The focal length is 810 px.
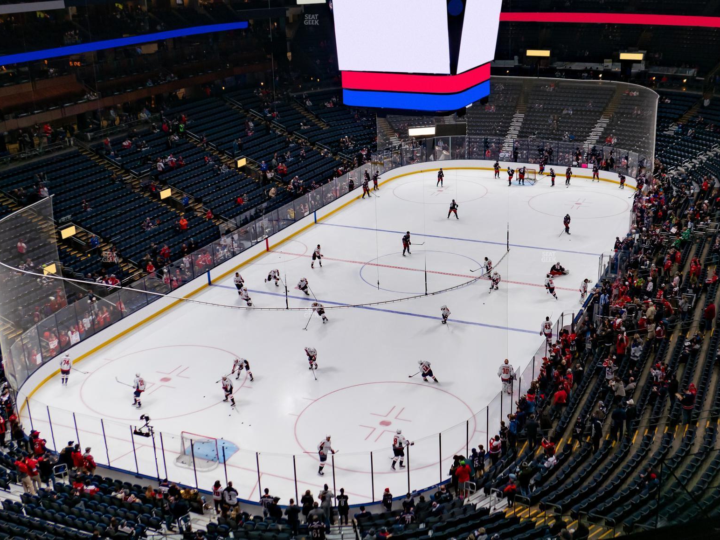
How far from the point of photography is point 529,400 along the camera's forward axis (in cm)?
1933

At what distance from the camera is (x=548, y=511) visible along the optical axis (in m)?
14.9

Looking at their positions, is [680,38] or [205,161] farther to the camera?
[680,38]

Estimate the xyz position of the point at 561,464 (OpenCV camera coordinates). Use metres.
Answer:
(4.23, 4.08, 16.81)

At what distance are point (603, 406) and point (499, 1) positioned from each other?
1008 cm

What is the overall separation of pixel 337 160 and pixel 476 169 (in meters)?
8.32

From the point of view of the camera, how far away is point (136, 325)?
89.5 feet

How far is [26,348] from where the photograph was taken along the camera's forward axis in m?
22.5

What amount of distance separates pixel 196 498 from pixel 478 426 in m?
6.64

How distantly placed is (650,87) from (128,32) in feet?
98.2

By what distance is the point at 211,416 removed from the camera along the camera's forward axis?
69.8 ft

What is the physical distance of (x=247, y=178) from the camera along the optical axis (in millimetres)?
40016

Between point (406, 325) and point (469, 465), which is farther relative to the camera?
point (406, 325)

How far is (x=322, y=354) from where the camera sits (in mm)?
24553

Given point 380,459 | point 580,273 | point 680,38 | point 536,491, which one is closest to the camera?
point 536,491

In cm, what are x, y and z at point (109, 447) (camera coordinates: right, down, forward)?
(-585, 416, 1961)

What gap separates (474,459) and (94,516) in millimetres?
7584

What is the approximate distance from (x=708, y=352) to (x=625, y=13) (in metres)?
35.3

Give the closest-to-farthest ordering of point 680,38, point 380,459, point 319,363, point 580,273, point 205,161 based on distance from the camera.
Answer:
point 380,459 < point 319,363 < point 580,273 < point 205,161 < point 680,38

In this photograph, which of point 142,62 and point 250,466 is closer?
point 250,466

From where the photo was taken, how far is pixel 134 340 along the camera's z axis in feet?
86.3

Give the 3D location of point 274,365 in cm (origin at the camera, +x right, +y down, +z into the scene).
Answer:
(-247, 278, 2402)

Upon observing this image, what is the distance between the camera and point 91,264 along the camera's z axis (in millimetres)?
30222
